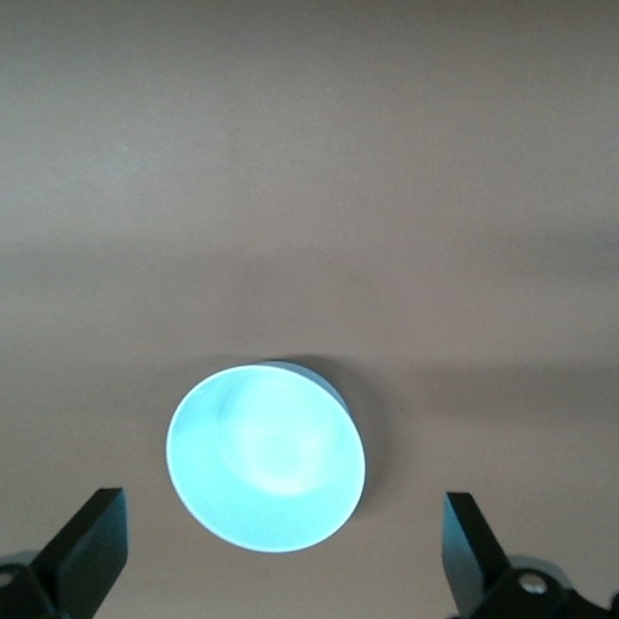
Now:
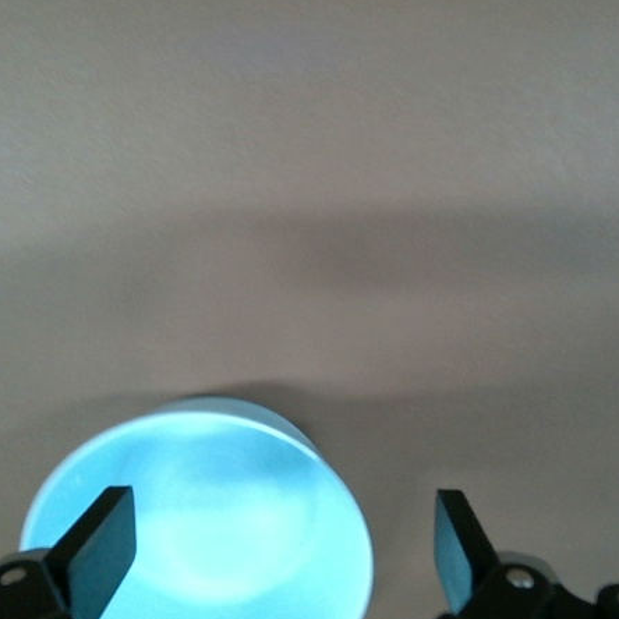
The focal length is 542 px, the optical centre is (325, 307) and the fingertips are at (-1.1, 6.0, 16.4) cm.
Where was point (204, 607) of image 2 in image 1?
[267, 494]
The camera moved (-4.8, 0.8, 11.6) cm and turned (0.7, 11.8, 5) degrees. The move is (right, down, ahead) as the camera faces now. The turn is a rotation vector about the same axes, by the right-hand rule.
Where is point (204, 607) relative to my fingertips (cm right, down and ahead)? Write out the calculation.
Same point in image 1: (267, 494)
Lens distortion: small
Corrected for the turn = (267, 494) rotated by (-0.7, -11.8, -5) degrees = (167, 519)
Disparity in y = 519 - 607 = -88 px
Pixels from centre = 519 - 307 = 212 px
Depth = (focal length * move down - pixels from centre * move ahead) / disparity = (542 * 0.8 - 212 * 11.6) / (-88) = (433.6 - 2459.2) / (-88) = -2025.6 / (-88) = 23.0 cm
Right of the camera = (x - centre x) * depth / focal length = (204 - 325) * 23.0 / 542 = -5.1 cm
Down from the camera = (y - centre y) * depth / focal length = (607 - 307) * 23.0 / 542 = 12.7 cm
From the fingertips = (right, down, depth) - fingertips = (-5.1, 12.7, 23.0) - (-1.1, 6.0, 16.4) = (-4.0, 6.7, 6.6) cm
Would closing now pinch that exact spot? no
